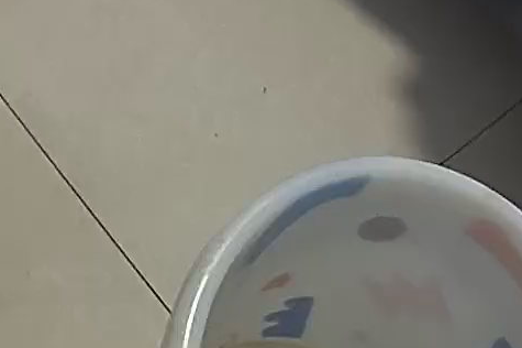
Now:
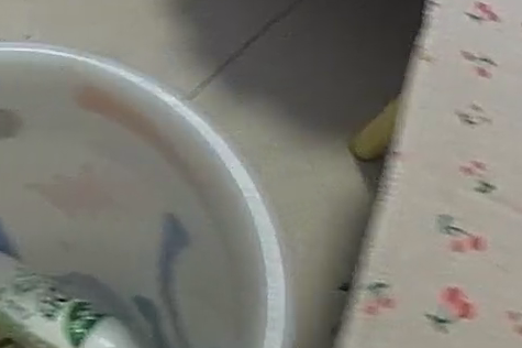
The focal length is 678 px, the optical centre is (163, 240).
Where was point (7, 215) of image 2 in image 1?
[323, 299]
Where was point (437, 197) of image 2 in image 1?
out of view
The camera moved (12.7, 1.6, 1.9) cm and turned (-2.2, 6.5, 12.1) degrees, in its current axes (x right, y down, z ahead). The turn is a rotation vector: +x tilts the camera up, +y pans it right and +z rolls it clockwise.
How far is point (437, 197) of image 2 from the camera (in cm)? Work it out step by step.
Match in image 1: out of view, so can't triangulate
Depth ≈ 22.8 cm
